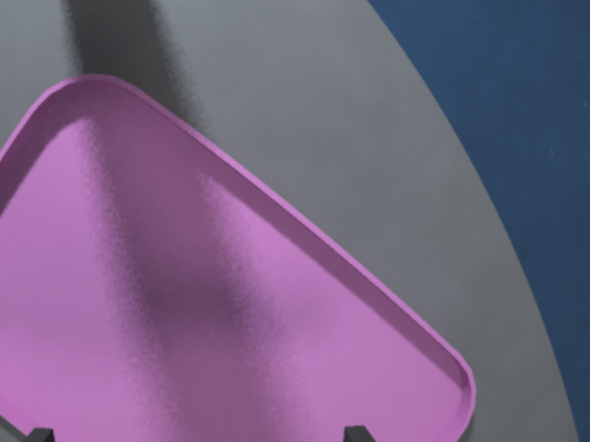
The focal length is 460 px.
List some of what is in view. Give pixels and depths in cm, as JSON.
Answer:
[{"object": "tray", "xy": [184, 332], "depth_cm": 23.5}]

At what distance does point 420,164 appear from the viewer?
10.02 inches

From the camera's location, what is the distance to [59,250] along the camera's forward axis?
8.80 inches

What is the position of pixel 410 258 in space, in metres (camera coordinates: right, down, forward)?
(0.067, 0.020, 0.256)

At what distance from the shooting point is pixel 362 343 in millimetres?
250

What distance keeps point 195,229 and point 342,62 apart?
12.3cm

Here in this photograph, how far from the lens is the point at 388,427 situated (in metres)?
0.26

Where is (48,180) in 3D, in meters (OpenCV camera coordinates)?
(-0.132, -0.025, 0.221)

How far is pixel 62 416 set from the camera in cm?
22.6

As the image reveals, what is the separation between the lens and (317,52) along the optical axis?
0.24 m

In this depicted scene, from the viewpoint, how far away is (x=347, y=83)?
0.810ft

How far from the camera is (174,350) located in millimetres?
235

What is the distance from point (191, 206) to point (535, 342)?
0.24 m
